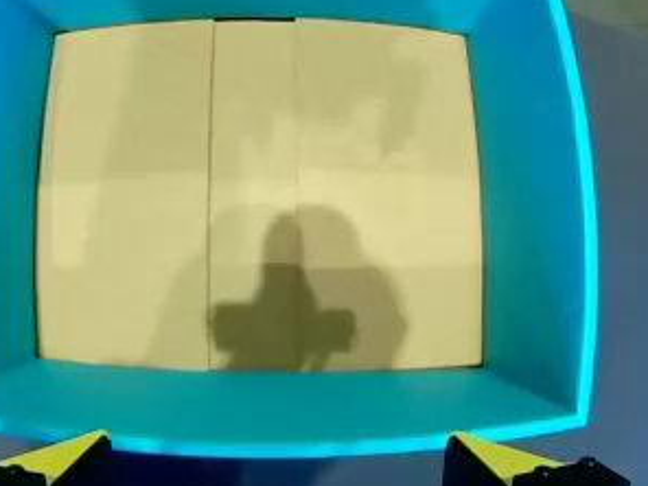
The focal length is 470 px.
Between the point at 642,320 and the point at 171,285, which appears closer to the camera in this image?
the point at 171,285

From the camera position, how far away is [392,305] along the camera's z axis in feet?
1.122

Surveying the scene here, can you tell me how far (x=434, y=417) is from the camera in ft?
0.761

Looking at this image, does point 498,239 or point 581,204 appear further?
point 498,239

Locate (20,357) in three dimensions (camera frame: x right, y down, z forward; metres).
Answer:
(-0.227, 0.085, 0.286)

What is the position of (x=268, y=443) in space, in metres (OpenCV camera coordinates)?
(-0.025, 0.092, 0.198)

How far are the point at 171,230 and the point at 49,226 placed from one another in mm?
104

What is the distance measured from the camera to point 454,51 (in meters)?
0.358

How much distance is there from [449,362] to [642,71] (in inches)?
14.79

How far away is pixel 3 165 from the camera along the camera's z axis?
27.0 centimetres

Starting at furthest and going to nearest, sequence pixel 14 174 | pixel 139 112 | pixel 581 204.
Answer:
pixel 139 112, pixel 14 174, pixel 581 204

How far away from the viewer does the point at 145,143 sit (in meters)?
0.331

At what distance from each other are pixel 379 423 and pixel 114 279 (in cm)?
22.2

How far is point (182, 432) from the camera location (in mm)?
205

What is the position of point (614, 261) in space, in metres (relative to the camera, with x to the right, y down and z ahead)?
(0.271, 0.014, 0.371)

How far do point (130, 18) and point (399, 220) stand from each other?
0.888ft

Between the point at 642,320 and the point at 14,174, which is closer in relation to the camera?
the point at 14,174

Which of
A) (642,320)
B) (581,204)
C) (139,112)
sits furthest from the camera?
(642,320)

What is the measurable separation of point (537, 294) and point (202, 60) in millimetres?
297

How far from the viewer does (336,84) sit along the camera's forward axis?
0.346m

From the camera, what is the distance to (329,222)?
34.1 cm

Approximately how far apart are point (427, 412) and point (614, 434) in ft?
0.915

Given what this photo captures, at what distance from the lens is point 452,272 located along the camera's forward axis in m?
0.348
